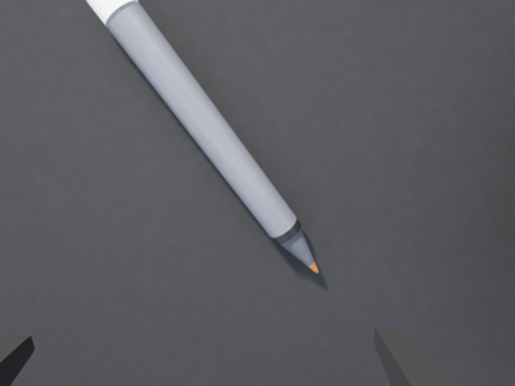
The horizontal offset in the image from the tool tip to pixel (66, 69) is 0.038 m left.
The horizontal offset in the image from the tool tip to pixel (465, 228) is 0.083 m right.
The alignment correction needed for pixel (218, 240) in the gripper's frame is 0.002 m right and 0.019 m up.
